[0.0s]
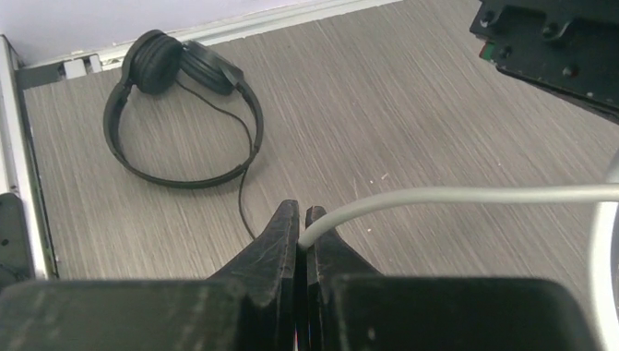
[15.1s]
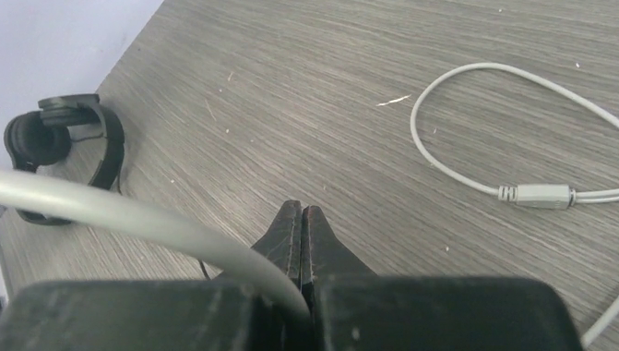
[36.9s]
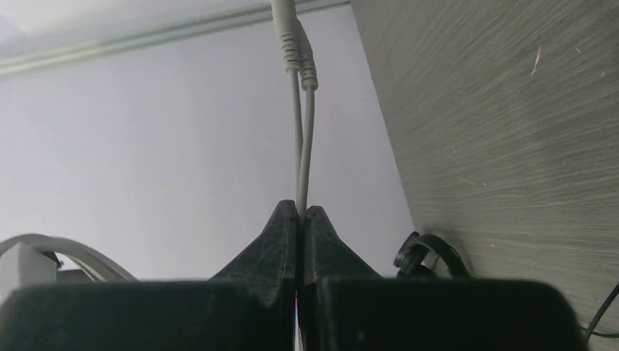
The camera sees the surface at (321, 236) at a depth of 107 millimetres.
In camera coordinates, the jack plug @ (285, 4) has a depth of 149 millimetres.
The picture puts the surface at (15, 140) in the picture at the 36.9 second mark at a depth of 776 millimetres.
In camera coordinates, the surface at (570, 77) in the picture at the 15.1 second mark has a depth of 231 millimetres.
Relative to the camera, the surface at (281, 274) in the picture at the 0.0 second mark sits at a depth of 83 millimetres.
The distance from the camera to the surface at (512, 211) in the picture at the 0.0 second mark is 448 millimetres.
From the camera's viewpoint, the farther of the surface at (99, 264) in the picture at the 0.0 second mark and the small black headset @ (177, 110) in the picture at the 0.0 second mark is the small black headset @ (177, 110) in the picture at the 0.0 second mark.
